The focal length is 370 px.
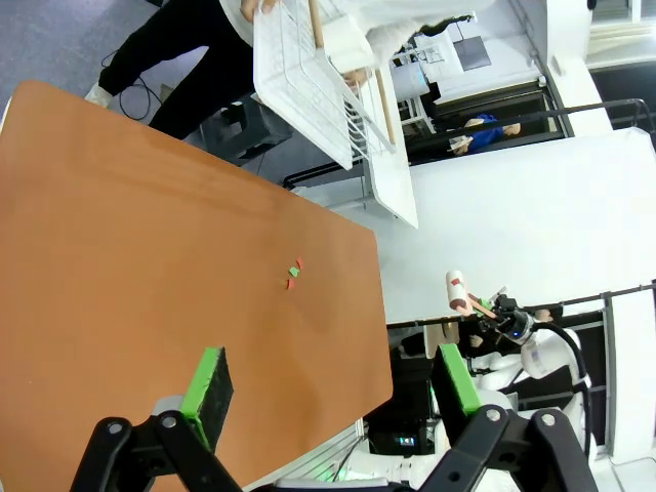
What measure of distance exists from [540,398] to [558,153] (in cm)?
242.8

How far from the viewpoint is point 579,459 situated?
72 millimetres

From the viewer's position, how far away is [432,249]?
208.8cm

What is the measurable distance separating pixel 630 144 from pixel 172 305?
2.426 m

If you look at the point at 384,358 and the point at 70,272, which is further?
the point at 384,358

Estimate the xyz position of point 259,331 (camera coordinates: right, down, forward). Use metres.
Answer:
(-0.126, 0.148, 0.671)

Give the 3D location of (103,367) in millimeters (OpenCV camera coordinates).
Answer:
(-276, 142, 383)

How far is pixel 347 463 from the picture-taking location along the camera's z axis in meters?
1.028

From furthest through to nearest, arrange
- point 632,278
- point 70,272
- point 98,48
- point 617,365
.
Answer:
point 617,365
point 632,278
point 98,48
point 70,272

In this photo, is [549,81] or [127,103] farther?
[549,81]

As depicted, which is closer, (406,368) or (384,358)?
(384,358)

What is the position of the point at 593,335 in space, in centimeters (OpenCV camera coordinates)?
(279.4, 88.4, 312.9)

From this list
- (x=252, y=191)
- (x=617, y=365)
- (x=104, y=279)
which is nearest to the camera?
(x=104, y=279)

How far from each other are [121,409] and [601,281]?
2237 millimetres

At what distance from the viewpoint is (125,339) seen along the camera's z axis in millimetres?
424

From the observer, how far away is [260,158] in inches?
80.18

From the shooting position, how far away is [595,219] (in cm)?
172.2

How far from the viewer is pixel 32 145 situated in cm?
33.5

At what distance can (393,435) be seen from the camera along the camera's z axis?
2363 mm

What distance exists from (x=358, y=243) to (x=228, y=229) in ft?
1.939

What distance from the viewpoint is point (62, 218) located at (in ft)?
1.209

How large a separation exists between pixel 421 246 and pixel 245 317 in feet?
5.336

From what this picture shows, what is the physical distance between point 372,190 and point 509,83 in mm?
2913
